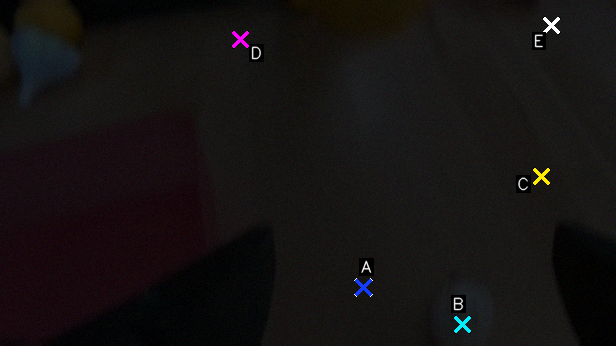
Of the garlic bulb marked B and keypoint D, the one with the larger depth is keypoint D.
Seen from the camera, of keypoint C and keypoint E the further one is keypoint E.
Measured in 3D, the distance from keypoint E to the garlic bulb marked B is 0.367m.
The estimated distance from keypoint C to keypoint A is 0.167m.
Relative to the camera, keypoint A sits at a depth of 0.318m.
